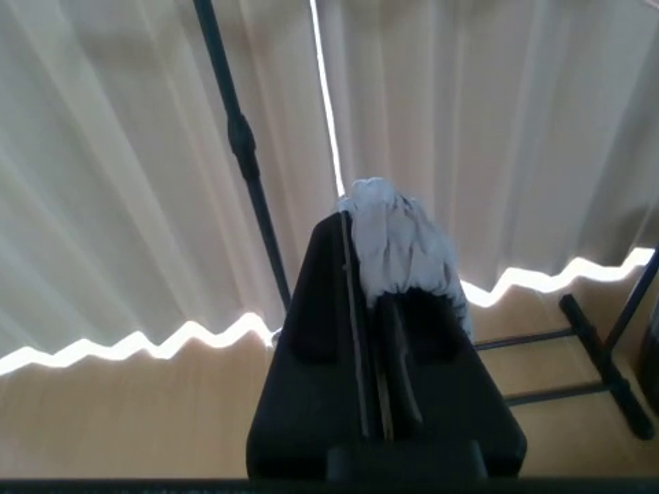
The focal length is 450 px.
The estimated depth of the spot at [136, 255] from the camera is 114.8 cm.
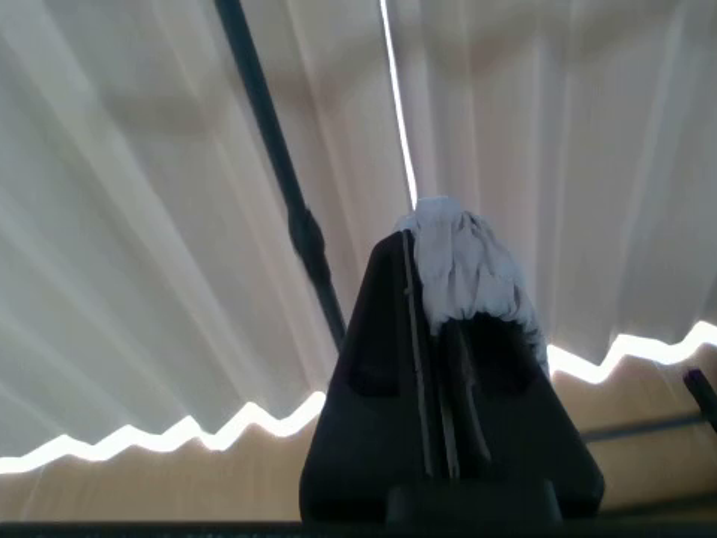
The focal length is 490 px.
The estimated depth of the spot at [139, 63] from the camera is 65.1 cm.
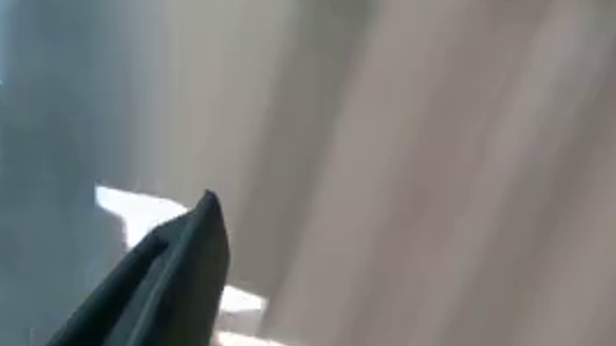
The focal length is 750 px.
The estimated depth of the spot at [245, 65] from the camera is 121.8 cm.
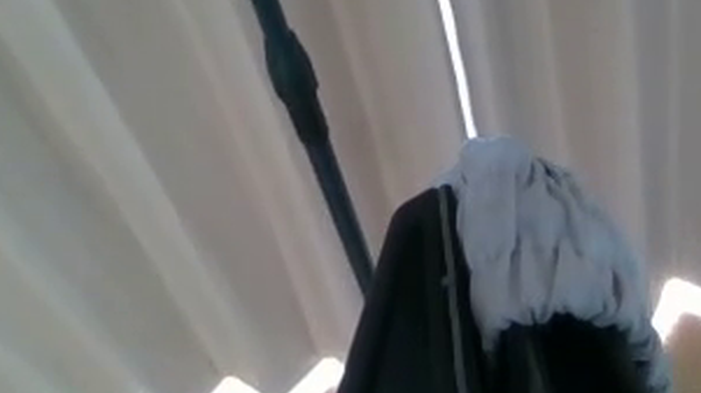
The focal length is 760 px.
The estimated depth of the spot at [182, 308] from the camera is 124.4 cm.
